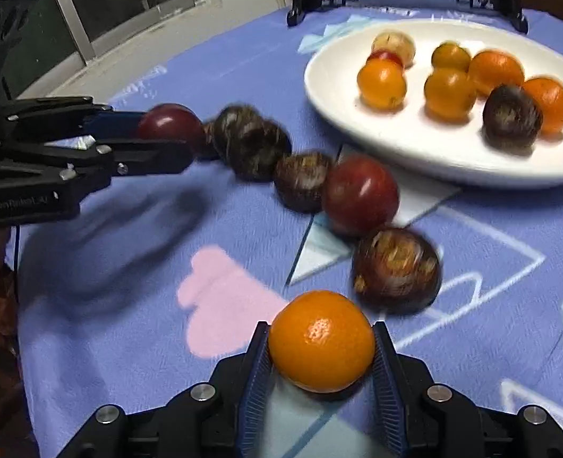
### Estimate the distance from the camera to the point at (290, 8). (Unit: centimetres)
55.1

### The point at (129, 22) and the point at (455, 227): which of them is farther from the lens?
point at (129, 22)

### Which has the lower depth value, the point at (345, 86) or the point at (551, 224)?
point at (551, 224)

### Is it the case that the point at (507, 115) lies farther from the camera than the point at (150, 401)?
yes

